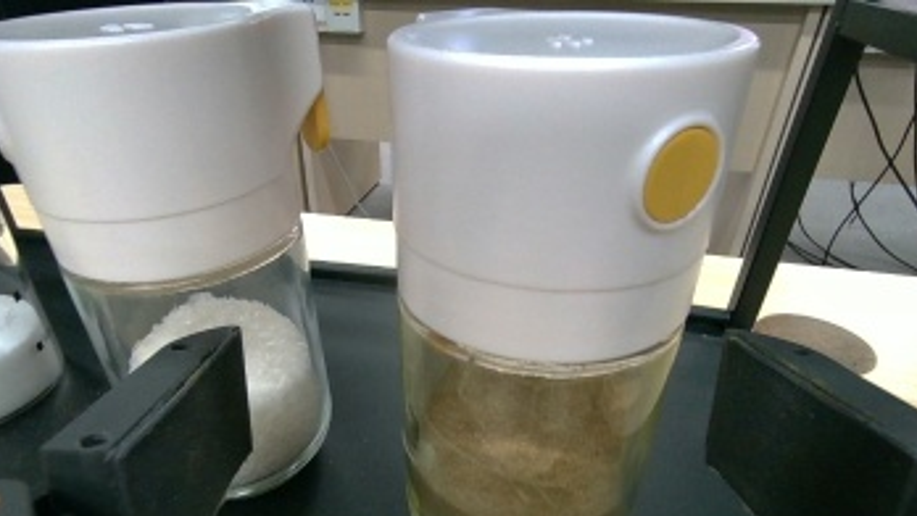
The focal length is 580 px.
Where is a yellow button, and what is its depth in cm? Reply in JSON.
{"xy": [686, 161], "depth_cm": 8.1}
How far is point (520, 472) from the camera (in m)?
0.12
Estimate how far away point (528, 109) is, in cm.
7.8
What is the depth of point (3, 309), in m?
0.19
